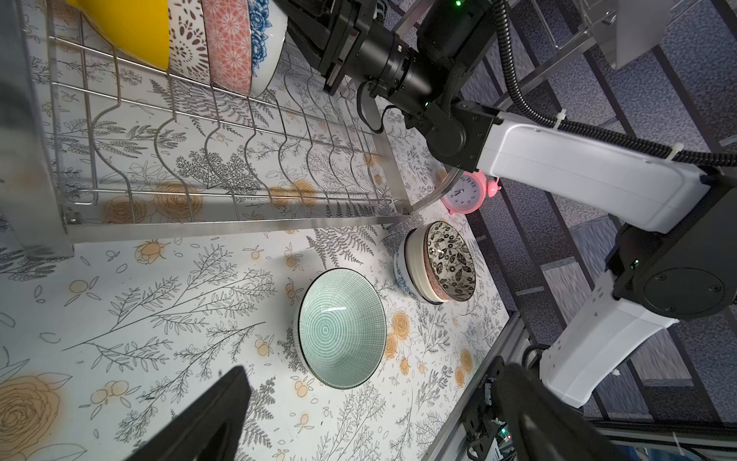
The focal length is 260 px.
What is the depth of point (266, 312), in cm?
27.8
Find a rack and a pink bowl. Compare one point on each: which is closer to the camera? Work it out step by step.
Rack: pixel (308, 170), depth ≈ 38.6 cm
Pink bowl: pixel (234, 69), depth ≈ 25.2 cm
Compare the depths: 25.2 < 38.6
Answer: pink bowl
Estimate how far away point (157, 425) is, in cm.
19.7
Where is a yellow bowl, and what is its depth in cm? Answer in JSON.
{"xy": [131, 23], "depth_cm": 20.0}
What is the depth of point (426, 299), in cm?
38.2
